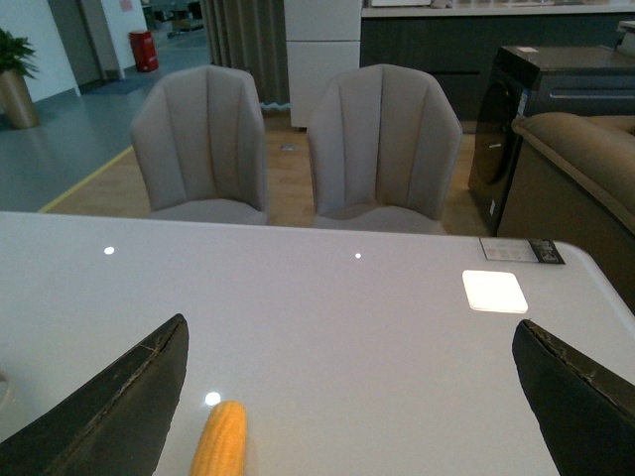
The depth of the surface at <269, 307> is 62.1 cm.
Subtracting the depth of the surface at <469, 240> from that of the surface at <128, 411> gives -70.2 cm.
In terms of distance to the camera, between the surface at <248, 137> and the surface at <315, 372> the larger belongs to the surface at <248, 137>.
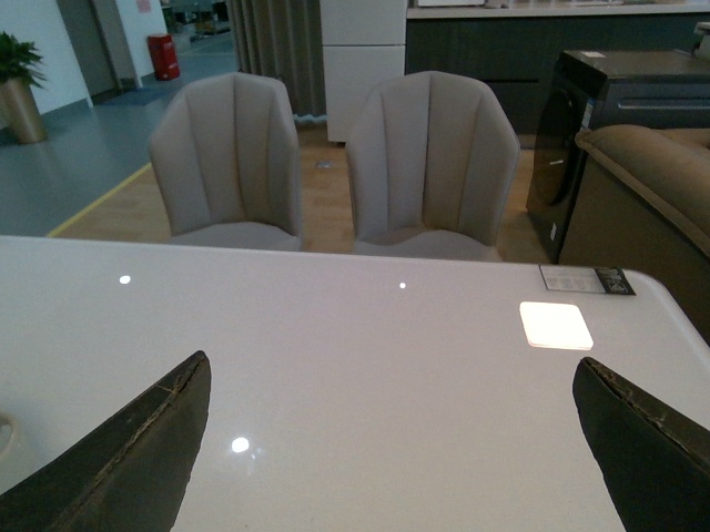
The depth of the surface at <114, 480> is 6.6 cm.
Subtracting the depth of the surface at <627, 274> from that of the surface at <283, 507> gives -34.2 cm.
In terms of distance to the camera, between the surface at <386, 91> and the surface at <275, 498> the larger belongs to the surface at <386, 91>.
